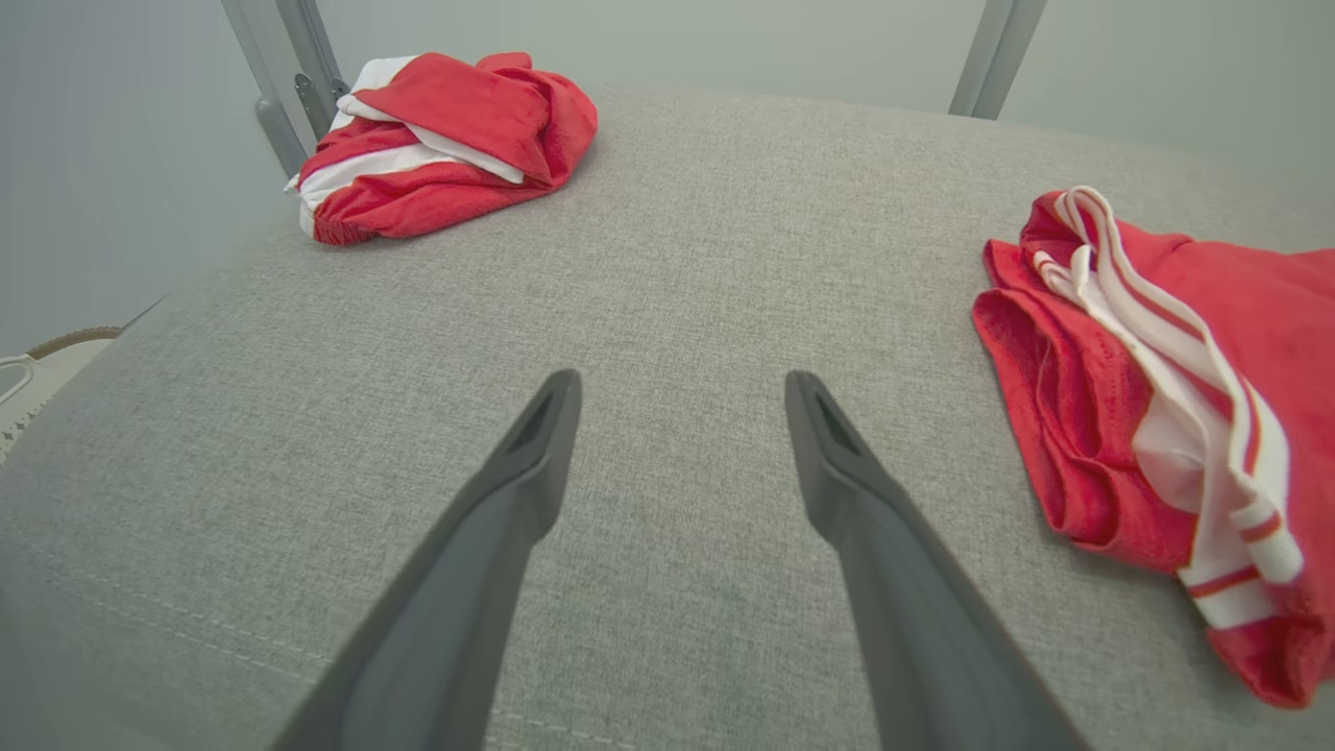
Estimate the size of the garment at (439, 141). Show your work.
Actual size ≈ 15.3 cm
Edges: (308, 158), (596, 121)
Size in the image = √((596 − 308)² + (158 − 121)²) = 290 px
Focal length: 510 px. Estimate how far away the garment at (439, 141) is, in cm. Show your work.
Distance = focal length × actual size / size in the image = 510 × 15.3 / 290 = 26.9 cm
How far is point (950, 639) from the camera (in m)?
0.056
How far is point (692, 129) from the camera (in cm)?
35.1
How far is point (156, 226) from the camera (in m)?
0.620
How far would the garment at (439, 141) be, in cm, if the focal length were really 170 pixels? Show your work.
Distance = focal length × actual size / size in the image = 170 × 15.3 / 290 = 9.0 cm
